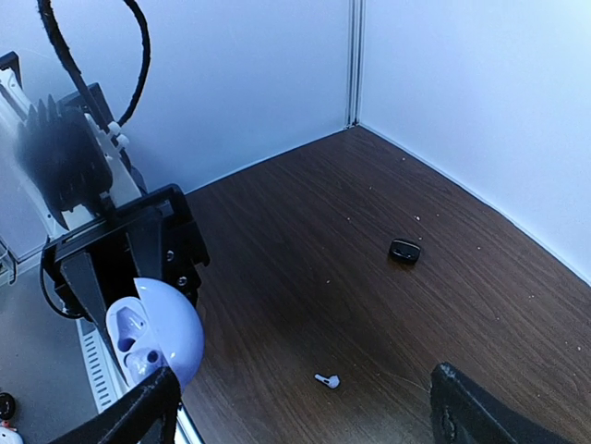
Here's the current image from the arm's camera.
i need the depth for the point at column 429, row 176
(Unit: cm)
About 70.4 centimeters from the camera.
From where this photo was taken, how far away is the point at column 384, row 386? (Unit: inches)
Estimated at 14.7 inches.
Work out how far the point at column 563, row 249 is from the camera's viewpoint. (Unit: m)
0.503 meters, roughly.
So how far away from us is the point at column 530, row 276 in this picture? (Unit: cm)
Looks like 48.1 centimeters.
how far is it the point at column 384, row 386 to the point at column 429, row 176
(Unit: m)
My estimate is 0.506 meters.
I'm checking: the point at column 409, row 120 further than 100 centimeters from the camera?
No.
